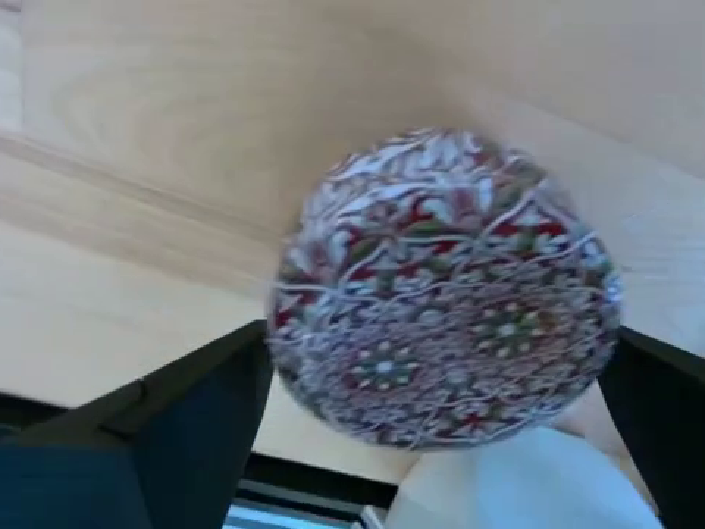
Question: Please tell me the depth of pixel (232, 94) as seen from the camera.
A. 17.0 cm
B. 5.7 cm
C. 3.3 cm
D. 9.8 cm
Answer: D.

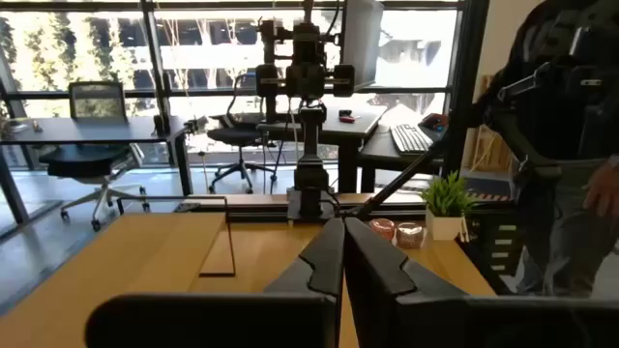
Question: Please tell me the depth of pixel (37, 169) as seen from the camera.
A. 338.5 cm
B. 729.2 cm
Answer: A.

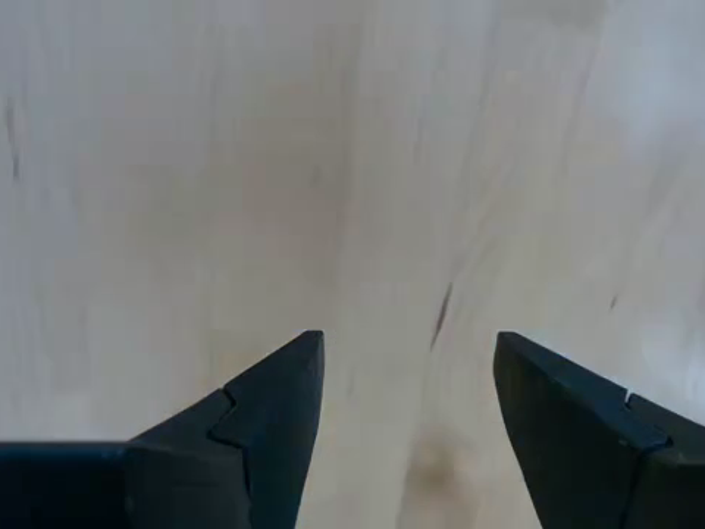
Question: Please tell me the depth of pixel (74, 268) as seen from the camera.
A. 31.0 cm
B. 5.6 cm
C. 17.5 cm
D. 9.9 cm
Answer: C.

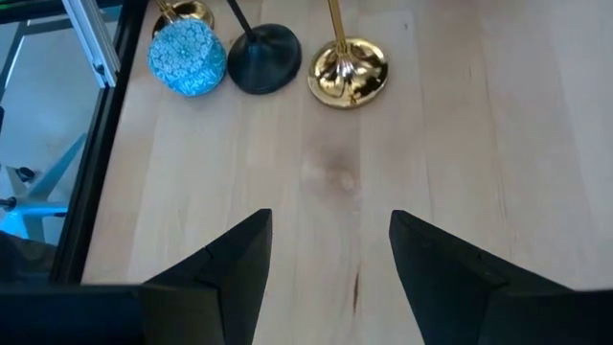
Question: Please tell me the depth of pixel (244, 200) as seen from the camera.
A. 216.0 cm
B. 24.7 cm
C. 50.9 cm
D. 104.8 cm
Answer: B.

